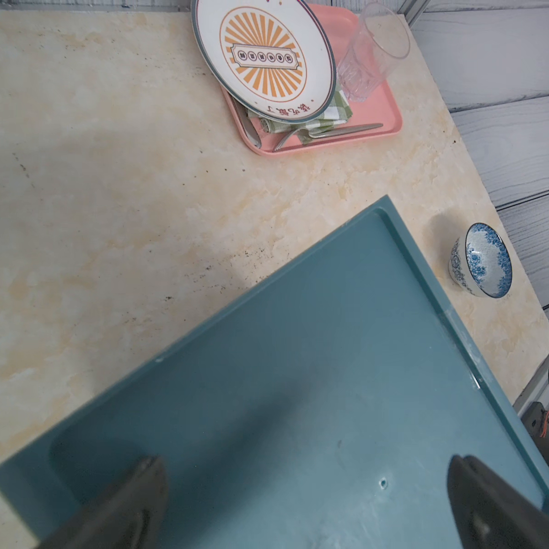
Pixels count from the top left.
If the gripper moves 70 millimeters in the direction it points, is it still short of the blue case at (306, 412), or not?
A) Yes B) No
B) No
